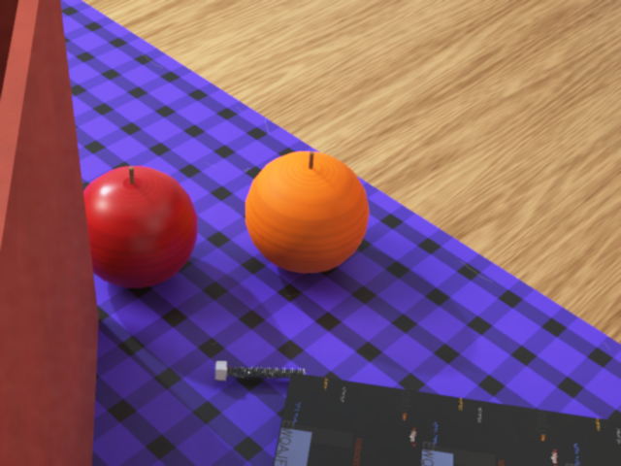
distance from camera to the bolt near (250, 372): 0.491 meters.
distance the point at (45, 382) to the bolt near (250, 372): 0.190 meters.
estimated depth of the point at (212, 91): 0.677 meters.
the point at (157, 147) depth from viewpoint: 0.628 meters.
